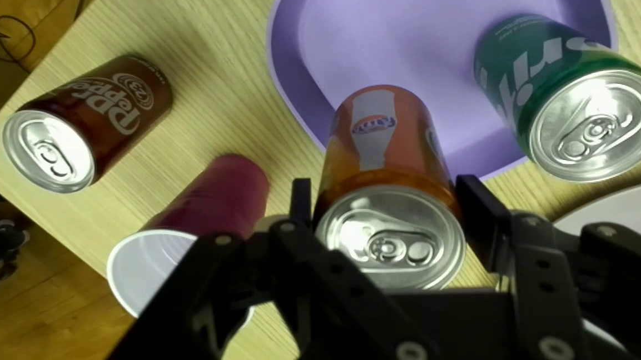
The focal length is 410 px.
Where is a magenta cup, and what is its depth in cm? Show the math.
Pixel: (220, 203)
Endpoints: (117, 297), (262, 171)
Span in pixels = sqrt((262 - 117)^2 + (297 - 171)^2) = 192 px
True span: about 13.5 cm
Distance from the camera = focal length * true span / span in pixels = 410 * 13.5 / 192 = 28.8 cm
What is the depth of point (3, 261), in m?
1.532
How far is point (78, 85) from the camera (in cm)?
24.1
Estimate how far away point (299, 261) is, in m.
0.099
